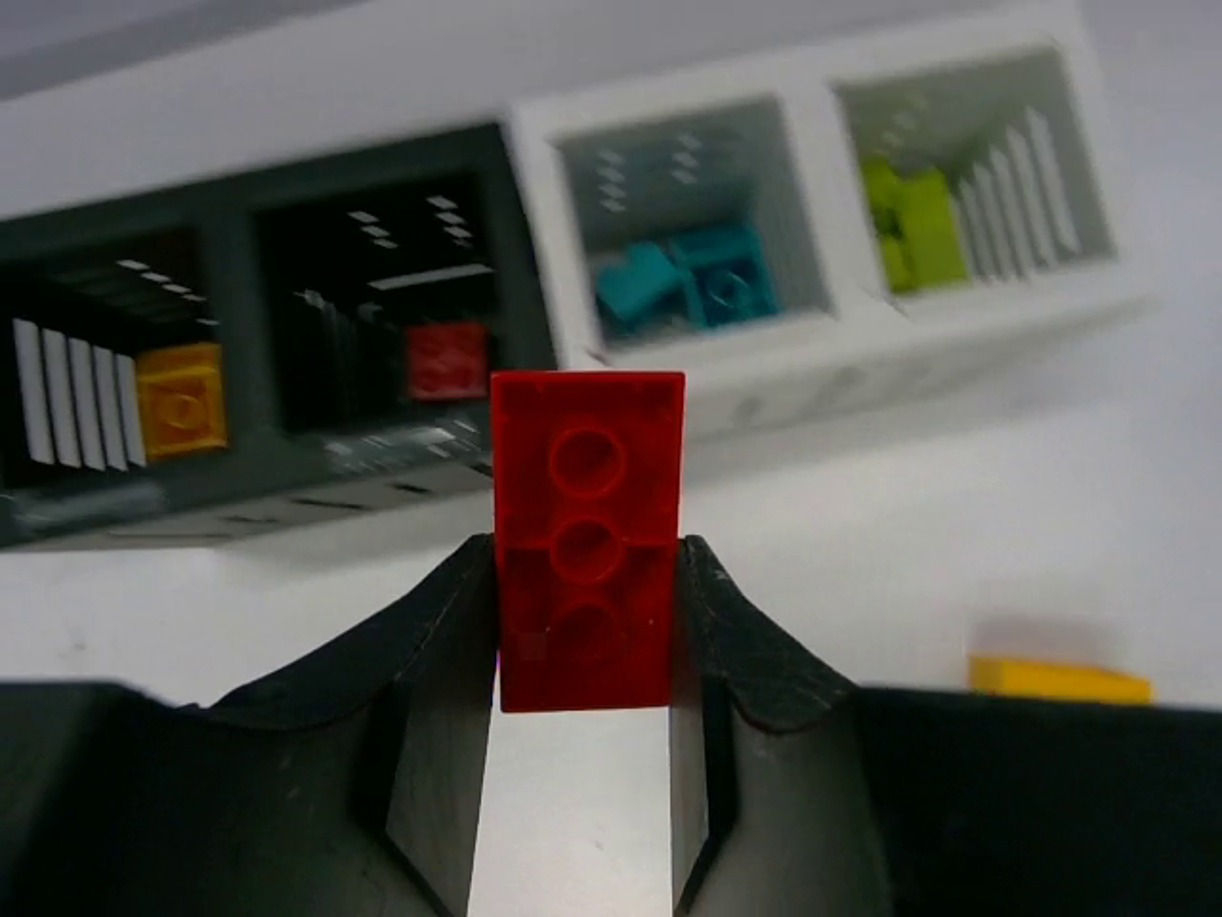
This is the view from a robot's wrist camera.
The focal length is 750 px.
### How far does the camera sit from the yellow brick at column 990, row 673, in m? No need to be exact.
The yellow brick at column 990, row 673 sits about 0.33 metres away.

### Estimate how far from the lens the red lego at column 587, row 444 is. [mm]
About 129 millimetres.

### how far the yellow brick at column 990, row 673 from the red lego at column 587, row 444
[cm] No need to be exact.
28 centimetres or so.

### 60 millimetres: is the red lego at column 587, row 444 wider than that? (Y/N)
N

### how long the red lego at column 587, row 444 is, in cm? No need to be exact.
It measures roughly 6 centimetres.

